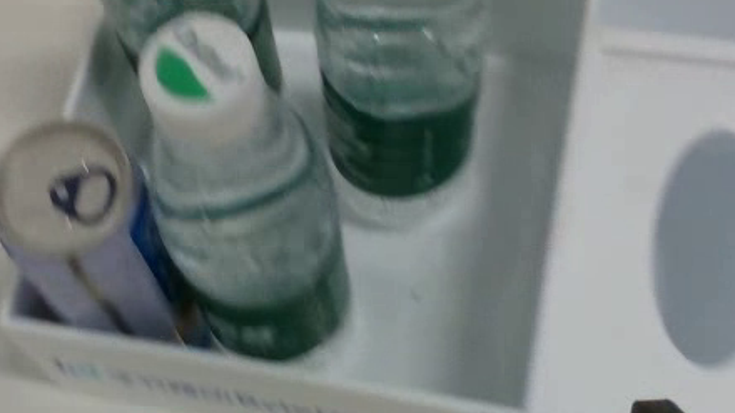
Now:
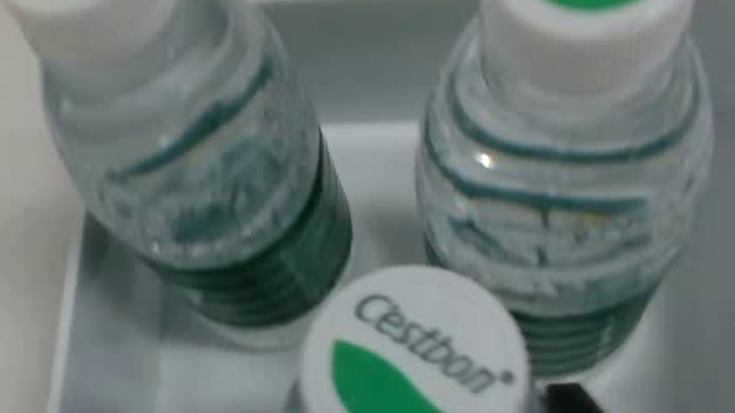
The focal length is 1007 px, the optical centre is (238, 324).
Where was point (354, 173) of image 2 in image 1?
[296, 63]
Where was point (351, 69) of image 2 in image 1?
out of view
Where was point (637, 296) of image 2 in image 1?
[447, 112]
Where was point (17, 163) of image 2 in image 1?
[48, 25]
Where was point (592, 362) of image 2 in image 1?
[426, 183]
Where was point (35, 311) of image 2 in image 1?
hidden
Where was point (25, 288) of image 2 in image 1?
[39, 114]
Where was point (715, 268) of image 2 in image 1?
[533, 158]
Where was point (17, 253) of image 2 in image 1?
[37, 88]
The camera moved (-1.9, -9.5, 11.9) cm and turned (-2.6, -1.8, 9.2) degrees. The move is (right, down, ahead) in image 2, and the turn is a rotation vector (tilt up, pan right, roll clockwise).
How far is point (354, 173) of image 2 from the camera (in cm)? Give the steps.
In image 1: (296, 63)
Lens distortion: small
Without the rotation = (296, 63) rotated by (2.6, 1.8, -9.2) degrees = (282, 5)
Parallax in y = 5 - 173 = -168 px
Pixels from centre = 5 - 324 = -319 px
Depth = (focal length × move down - pixels from centre × move ahead) / parallax = (1007 × (-9.5) - (-319) × 11.9) / (-168) = (-9566.5 - (-3796.1)) / (-168) = -5770.4 / (-168) = 34.3 cm
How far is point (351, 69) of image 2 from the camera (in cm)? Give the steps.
In image 1: out of view, so can't triangulate
Depth ≈ 32.0 cm
